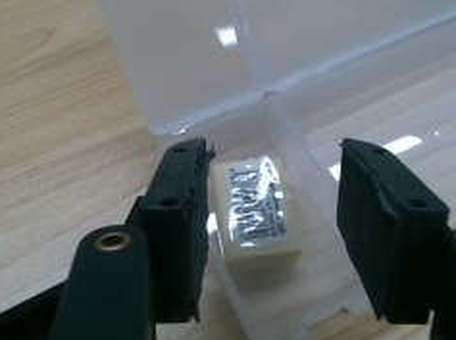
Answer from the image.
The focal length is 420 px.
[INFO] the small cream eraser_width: 2.3 cm
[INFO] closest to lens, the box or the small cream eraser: The small cream eraser
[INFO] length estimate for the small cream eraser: 3.3 cm
